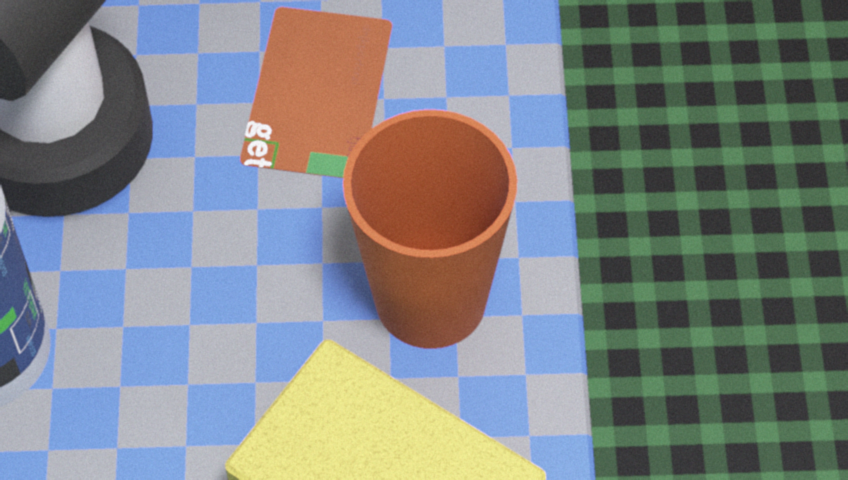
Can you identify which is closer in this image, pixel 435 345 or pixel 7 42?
pixel 7 42

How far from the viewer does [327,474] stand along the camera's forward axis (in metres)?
0.796

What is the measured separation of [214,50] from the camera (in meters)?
0.941

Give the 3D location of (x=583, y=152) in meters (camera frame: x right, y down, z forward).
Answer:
(0.127, -0.070, 1.675)

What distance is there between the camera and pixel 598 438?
5.079ft

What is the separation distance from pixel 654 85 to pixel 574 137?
0.274 ft

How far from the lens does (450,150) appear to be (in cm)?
82.6

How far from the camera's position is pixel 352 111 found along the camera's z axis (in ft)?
3.028

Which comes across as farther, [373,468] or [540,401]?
[540,401]

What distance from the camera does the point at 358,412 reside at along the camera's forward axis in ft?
2.654

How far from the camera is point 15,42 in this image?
2.578 ft

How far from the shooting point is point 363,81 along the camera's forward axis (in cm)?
93.1

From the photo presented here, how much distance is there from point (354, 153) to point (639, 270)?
84.2 cm

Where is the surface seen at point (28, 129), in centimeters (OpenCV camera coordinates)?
(-16.3, -4.6, 86.7)

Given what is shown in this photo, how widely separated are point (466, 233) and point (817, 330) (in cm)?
78.6

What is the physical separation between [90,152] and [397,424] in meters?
0.180

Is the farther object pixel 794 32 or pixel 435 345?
pixel 794 32
